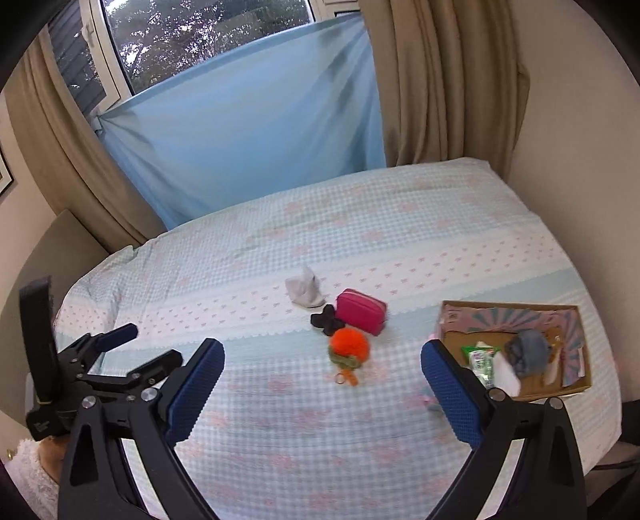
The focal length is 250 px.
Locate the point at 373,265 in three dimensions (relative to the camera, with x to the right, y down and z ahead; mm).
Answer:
(125, -16, 568)

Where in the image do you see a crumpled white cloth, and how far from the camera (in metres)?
[305,293], 0.538 metres

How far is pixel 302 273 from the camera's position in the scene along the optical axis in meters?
0.572

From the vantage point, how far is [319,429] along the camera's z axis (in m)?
0.366

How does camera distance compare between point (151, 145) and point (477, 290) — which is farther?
point (151, 145)

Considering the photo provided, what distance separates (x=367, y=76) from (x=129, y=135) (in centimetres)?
104.0

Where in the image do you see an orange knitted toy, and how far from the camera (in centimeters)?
(347, 345), 41.7 centimeters

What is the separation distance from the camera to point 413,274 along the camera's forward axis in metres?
0.526

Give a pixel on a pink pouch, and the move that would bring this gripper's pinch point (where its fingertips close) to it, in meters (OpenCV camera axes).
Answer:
(362,311), offset (0.075, 0.036, 0.313)

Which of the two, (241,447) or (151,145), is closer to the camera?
(241,447)

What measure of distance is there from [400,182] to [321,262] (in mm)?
371

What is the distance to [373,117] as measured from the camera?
82.1cm

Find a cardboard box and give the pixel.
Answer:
[576,340]

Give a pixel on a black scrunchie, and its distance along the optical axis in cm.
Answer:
(325, 319), 49.0 cm

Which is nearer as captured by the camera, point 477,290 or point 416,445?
point 416,445

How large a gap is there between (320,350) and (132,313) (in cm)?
66.2

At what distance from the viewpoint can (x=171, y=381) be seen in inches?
2.86

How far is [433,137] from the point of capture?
0.732 metres

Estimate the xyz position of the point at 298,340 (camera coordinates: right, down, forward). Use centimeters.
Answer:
(-4.5, 14.0, 49.0)

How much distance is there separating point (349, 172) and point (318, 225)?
1.580 feet

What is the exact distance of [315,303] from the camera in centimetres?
53.1

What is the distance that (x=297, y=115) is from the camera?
82.2 cm
